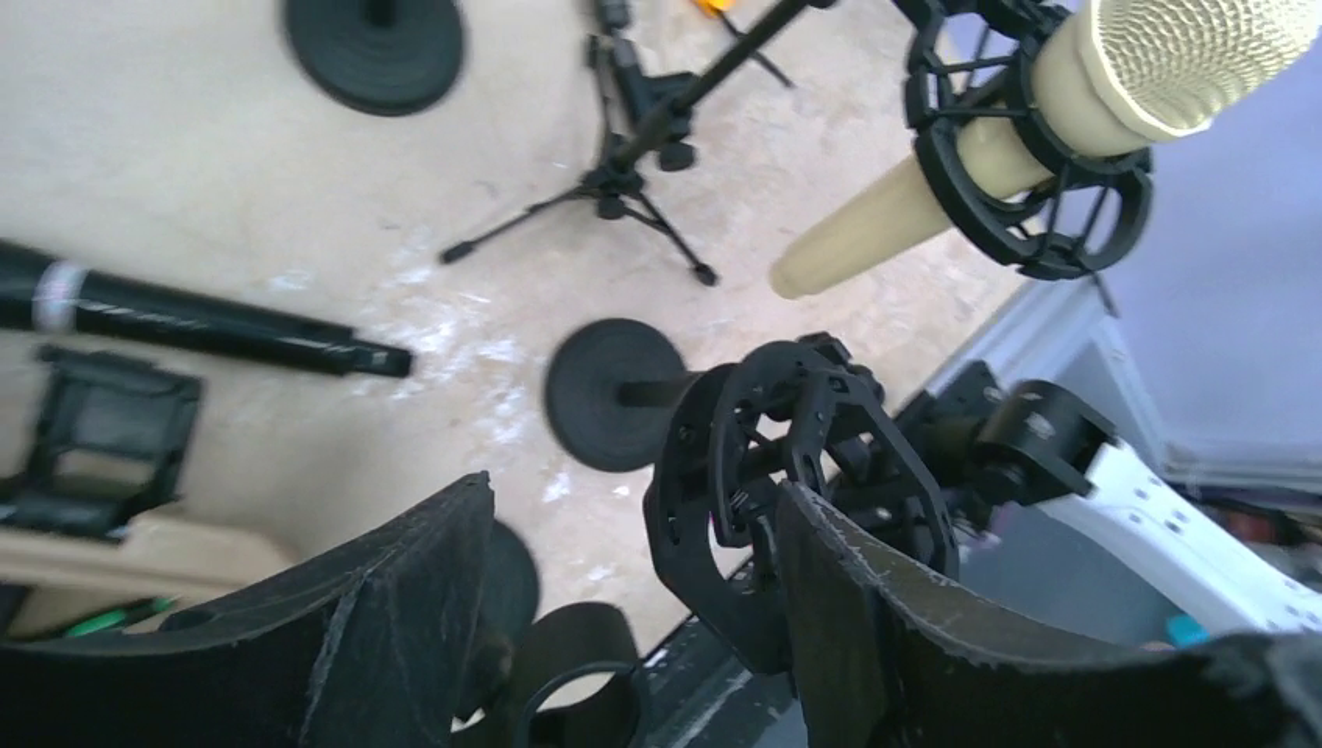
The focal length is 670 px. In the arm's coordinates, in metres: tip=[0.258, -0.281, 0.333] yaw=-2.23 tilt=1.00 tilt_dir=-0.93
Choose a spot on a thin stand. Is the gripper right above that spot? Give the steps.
Thin stand: at (613, 183)
Going straight down, the gripper lands at: (470, 461)
Error right in the picture ≈ 0.074 m
Error up in the picture ≈ 0.176 m
Picture right, in the arm's axes = (cos(yaw), sin(yaw)) = (cos(-2.23), sin(-2.23)) = (-0.612, -0.790)
Picture up, in the arm's axes = (-sin(yaw), cos(yaw)) = (0.790, -0.612)
Move = error right × picture right + error up × picture up = 0.074 × (-0.612, -0.790) + 0.176 × (0.790, -0.612) = (0.094, -0.166) m
New position = tip + move = (0.258, -0.281) + (0.094, -0.166) = (0.352, -0.447) m
Distance to move = √(0.094² + (-0.166)²) = 0.191 m
Lined up (within 0.02 m)? 0.191 ≥ 0.02, so no
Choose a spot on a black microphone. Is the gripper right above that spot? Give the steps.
Black microphone: at (61, 296)
Going straight down, the gripper lands at: (470, 461)
Error right in the picture ≈ -0.204 m
Error up in the picture ≈ 0.082 m
Picture right, in the arm's axes = (cos(yaw), sin(yaw)) = (cos(-2.23), sin(-2.23)) = (-0.612, -0.790)
Picture up, in the arm's axes = (-sin(yaw), cos(yaw)) = (0.790, -0.612)
Move = error right × picture right + error up × picture up = -0.204 × (-0.612, -0.790) + 0.082 × (0.790, -0.612) = (0.190, 0.111) m
New position = tip + move = (0.258, -0.281) + (0.190, 0.111) = (0.448, -0.170) m
Distance to move = √(0.190² + 0.111²) = 0.220 m
Lined up (within 0.02 m)? 0.220 ≥ 0.02, so no
